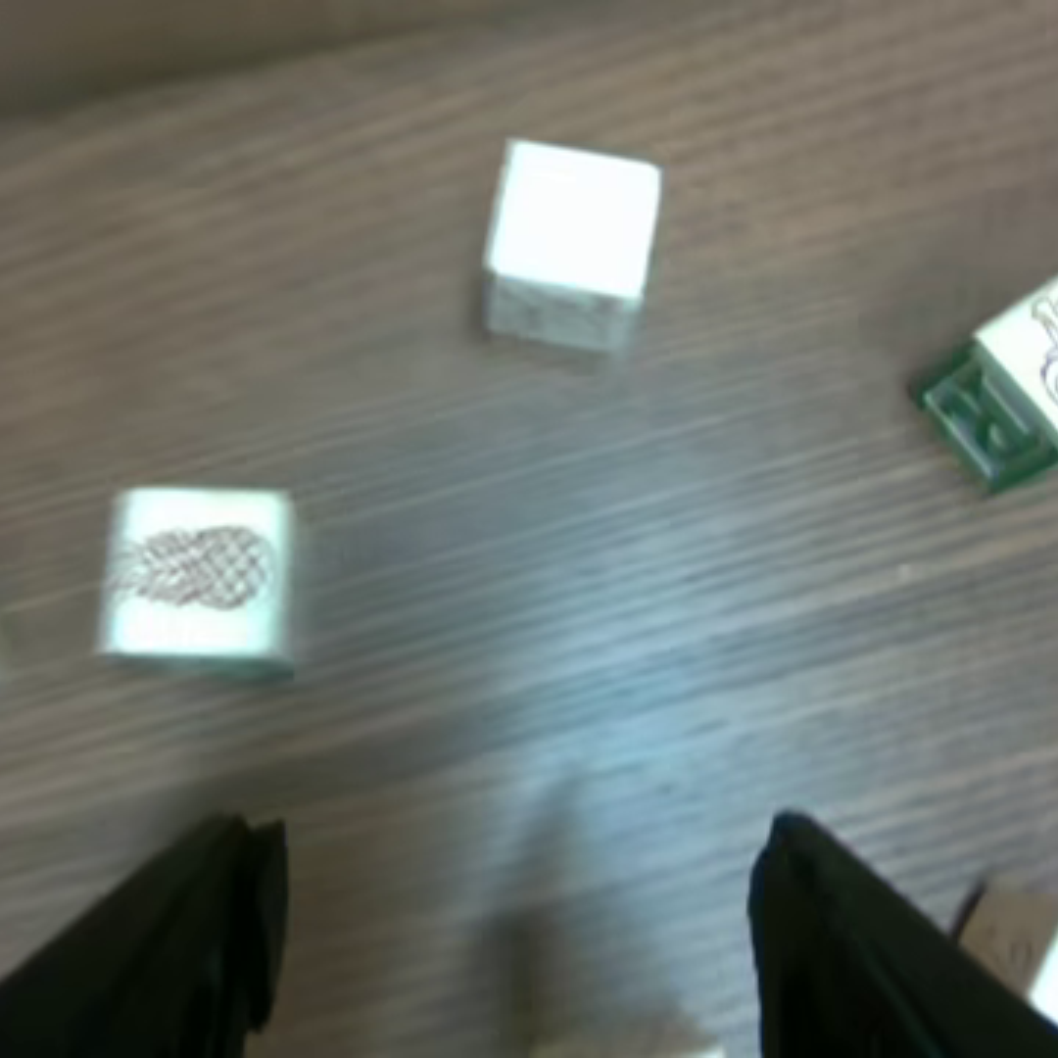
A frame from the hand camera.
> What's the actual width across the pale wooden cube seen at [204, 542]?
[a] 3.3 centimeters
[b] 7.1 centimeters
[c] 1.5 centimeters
a
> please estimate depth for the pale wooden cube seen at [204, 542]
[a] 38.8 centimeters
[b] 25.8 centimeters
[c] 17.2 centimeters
c
